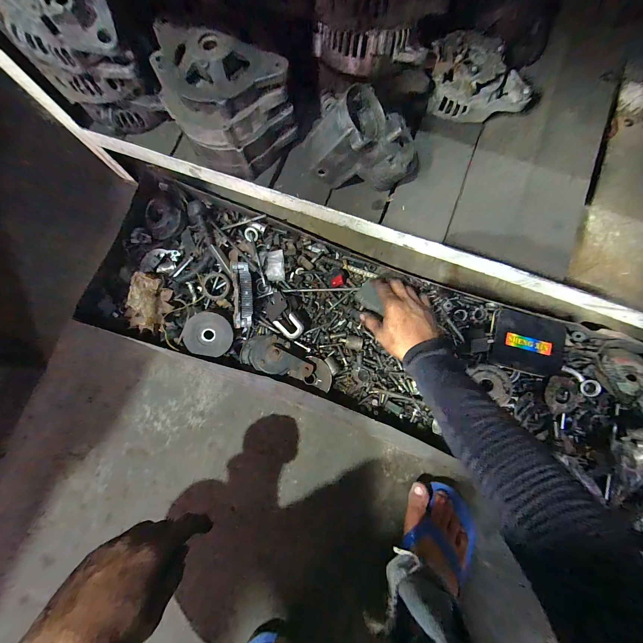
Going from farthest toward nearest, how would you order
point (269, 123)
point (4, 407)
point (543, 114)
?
1. point (4, 407)
2. point (543, 114)
3. point (269, 123)

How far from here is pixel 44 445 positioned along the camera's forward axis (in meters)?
0.51

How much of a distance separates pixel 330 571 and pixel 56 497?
0.52 metres

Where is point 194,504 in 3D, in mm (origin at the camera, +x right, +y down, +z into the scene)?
(-223, 320, 481)

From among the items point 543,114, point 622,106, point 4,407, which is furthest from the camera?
point 622,106

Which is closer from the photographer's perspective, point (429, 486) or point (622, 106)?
point (429, 486)

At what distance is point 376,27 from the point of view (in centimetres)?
34.0

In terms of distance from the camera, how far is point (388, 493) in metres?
0.48

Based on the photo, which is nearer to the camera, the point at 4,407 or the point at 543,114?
the point at 543,114

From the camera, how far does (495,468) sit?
26.6cm

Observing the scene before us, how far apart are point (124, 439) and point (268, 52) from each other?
0.66 meters

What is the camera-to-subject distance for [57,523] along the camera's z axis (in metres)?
0.50

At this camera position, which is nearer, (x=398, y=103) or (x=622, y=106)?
(x=398, y=103)

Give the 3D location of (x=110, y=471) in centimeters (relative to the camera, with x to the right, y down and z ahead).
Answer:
(-38.7, 27.6, 50.2)

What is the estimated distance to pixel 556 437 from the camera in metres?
0.44

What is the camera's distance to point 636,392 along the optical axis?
0.44 m

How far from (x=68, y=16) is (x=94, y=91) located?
98mm

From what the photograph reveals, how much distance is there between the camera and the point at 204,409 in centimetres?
51.3

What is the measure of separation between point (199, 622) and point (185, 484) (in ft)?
0.68

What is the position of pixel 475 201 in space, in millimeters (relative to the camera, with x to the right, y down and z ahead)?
(236, -184, 420)

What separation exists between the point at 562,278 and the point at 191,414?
650 millimetres

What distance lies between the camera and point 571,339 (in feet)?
1.59

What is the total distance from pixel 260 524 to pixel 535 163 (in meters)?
0.75
